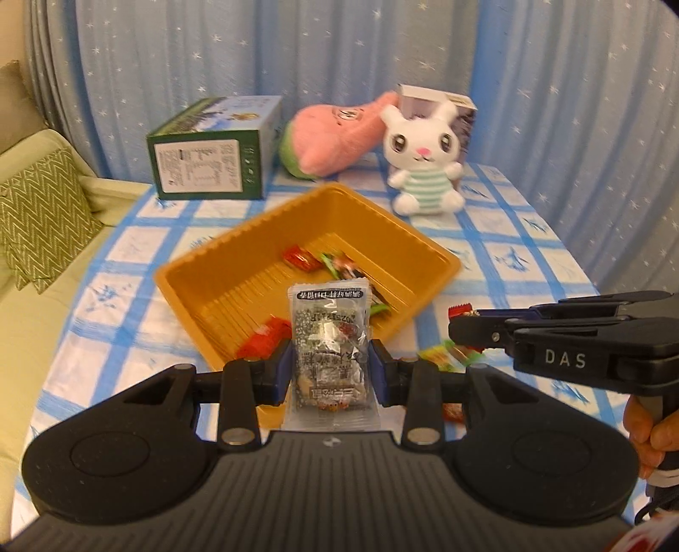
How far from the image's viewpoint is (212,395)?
0.09 m

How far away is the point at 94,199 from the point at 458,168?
1.22 m

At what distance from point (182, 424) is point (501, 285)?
441 millimetres

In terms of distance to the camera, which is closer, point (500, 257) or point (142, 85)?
point (500, 257)

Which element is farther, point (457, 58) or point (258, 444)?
point (457, 58)

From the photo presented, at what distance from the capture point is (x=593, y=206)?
67.2cm

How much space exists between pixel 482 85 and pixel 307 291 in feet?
2.43

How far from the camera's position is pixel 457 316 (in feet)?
0.62

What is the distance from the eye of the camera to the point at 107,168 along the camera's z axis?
3.410 feet

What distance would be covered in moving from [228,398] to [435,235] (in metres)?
0.45

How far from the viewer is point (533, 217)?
0.55m

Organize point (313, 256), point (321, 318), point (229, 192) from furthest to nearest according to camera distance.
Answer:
point (229, 192)
point (313, 256)
point (321, 318)

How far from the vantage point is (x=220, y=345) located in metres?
0.31

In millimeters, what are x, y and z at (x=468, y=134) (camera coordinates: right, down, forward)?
(243, -239, 490)

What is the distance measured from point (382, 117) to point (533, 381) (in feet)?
1.49

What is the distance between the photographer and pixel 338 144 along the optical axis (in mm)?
518

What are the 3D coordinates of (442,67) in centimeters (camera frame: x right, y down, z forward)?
(24.1, -43.8, 55.7)

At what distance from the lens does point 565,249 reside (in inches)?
18.89

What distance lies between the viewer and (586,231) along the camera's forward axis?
73.7cm

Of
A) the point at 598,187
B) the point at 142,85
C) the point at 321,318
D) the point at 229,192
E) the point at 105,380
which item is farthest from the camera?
the point at 142,85

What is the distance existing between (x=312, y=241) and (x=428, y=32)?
20.40 inches

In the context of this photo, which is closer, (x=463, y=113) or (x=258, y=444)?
(x=258, y=444)

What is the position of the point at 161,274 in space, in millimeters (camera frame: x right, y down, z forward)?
(-180, 6, 301)
